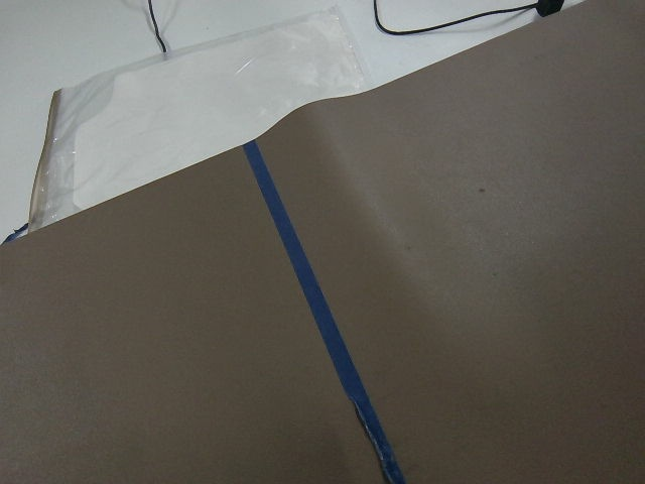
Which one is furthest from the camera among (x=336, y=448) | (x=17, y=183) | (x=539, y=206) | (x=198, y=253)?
(x=17, y=183)

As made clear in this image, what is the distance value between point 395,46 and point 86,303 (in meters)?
0.416

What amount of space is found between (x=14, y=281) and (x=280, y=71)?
34.9 centimetres

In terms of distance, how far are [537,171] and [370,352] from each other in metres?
0.154

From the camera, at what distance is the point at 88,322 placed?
11.53 inches

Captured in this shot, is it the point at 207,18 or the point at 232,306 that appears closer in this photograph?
the point at 232,306

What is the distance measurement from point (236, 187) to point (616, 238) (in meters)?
0.235

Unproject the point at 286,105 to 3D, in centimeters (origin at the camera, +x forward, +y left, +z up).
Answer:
(50.3, 3.9, 15.0)

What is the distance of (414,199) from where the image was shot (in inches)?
11.63

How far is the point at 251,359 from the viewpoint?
0.262 metres

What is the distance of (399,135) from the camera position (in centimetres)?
32.3

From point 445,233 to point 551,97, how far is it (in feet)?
0.425

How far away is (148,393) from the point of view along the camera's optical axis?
0.263 metres

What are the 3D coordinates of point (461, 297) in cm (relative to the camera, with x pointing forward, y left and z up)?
(25.8, -7.6, -2.9)

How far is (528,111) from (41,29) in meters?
0.679

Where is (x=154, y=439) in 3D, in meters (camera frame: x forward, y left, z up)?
(0.249, 0.090, -0.104)

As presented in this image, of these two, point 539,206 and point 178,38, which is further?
point 178,38

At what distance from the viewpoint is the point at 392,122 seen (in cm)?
33.0

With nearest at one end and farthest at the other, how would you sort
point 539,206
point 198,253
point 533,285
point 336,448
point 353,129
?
point 336,448 → point 533,285 → point 539,206 → point 198,253 → point 353,129

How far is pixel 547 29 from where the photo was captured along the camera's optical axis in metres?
0.349

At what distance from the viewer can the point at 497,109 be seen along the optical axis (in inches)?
12.62

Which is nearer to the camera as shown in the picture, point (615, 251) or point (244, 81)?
point (615, 251)

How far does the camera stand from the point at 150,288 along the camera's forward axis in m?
0.297
